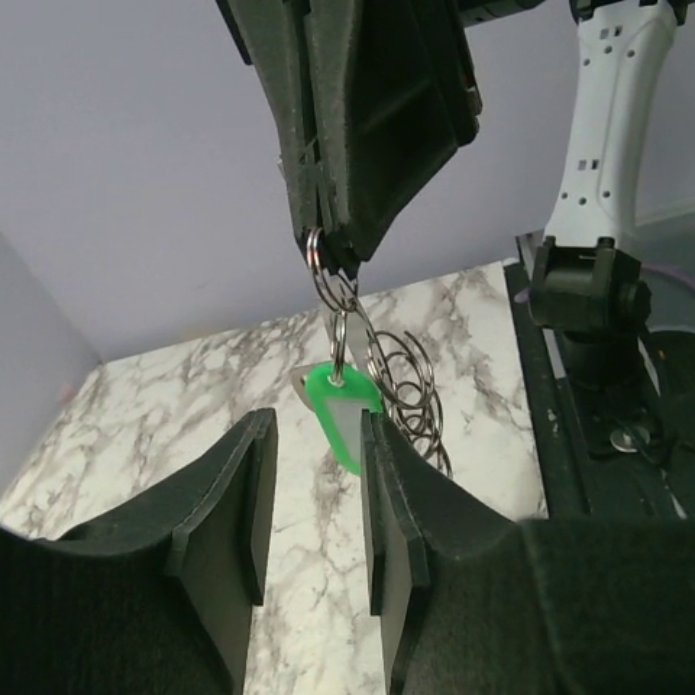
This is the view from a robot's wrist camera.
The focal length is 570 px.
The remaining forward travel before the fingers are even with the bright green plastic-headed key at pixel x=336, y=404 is 1.1cm.
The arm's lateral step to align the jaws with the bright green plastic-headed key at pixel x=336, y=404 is 0.5cm right.
